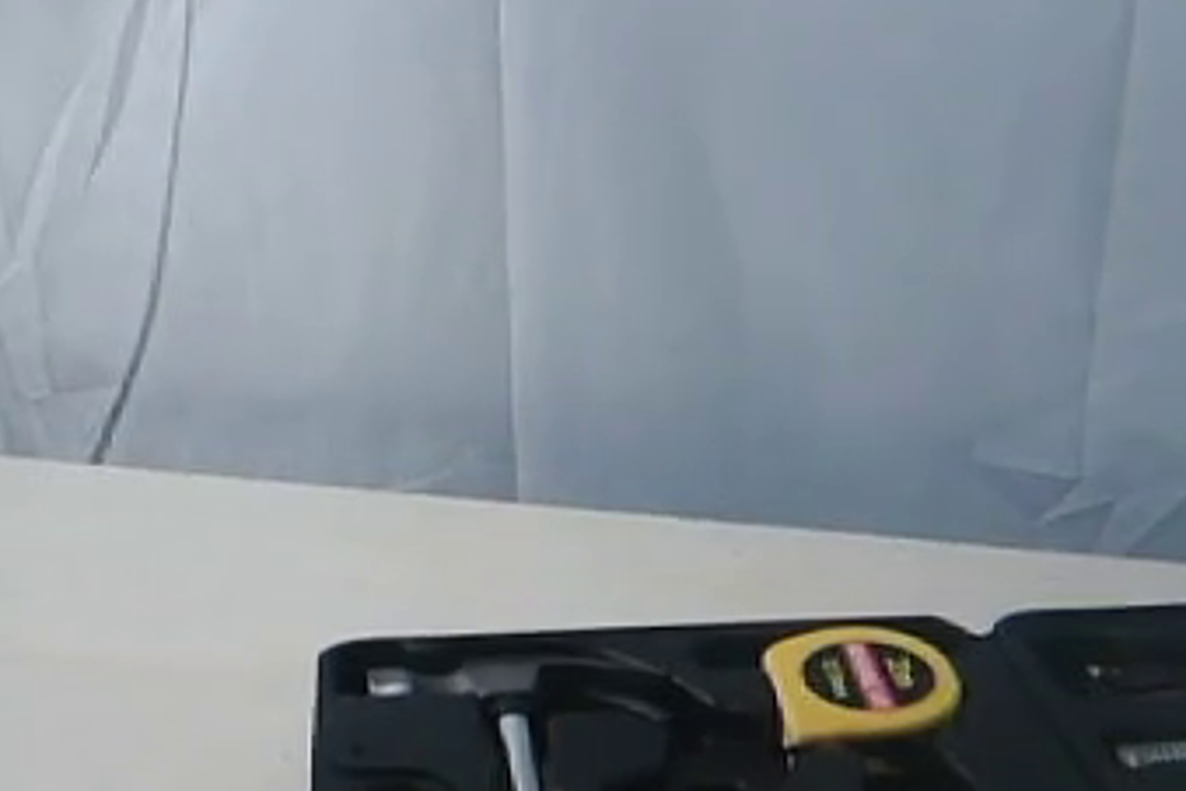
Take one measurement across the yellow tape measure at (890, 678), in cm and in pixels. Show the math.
Real size ≈ 5.7 cm
Endpoints: (773, 691), (954, 672)
Size in the image = sqrt((954 - 773)^2 + (691 - 672)^2) = 182 px
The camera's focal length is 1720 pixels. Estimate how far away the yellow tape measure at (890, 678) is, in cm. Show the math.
Distance from the camera = focal length * real size / size in the image = 1720 * 5.7 / 182 = 53.9 cm
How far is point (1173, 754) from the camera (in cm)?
50.6
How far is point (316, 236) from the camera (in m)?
0.787
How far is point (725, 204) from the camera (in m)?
0.727
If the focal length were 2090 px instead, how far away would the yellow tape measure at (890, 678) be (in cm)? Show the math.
Distance from the camera = focal length * real size / size in the image = 2090 * 5.7 / 182 = 65.5 cm
